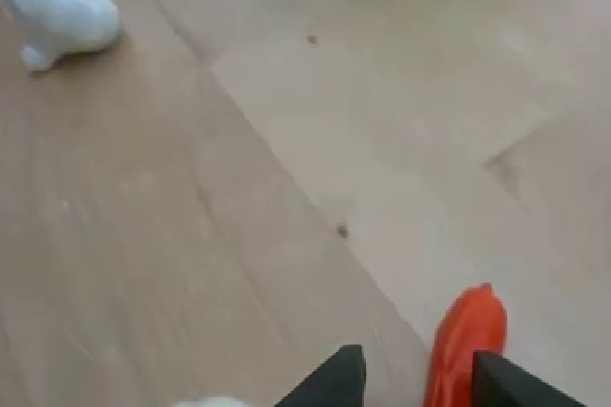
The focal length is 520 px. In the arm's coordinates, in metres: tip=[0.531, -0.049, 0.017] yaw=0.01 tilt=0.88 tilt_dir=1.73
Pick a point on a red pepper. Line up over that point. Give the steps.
Red pepper: pixel (472, 330)
Spot straight below the gripper: (428, 383)
Gap right in the image ≈ 0.011 m
Gap up in the image ≈ 0.012 m
Image right, in the arm's axes = (cos(yaw), sin(yaw)) = (cos(0.01), sin(0.01)) = (1.000, 0.010)
Image up, in the arm's axes = (-sin(yaw), cos(yaw)) = (-0.010, 1.000)
Move = gap right · image right + gap up · image up = 0.011 · (1.000, 0.010) + 0.012 · (-0.010, 1.000) = (0.011, 0.012) m
New position = tip + move = (0.531, -0.049) + (0.011, 0.012) = (0.542, -0.037) m
Distance to move = √(0.011² + 0.012²) = 0.016 m
Already lined up (within 0.02 m)? 0.016 < 0.02, so yes
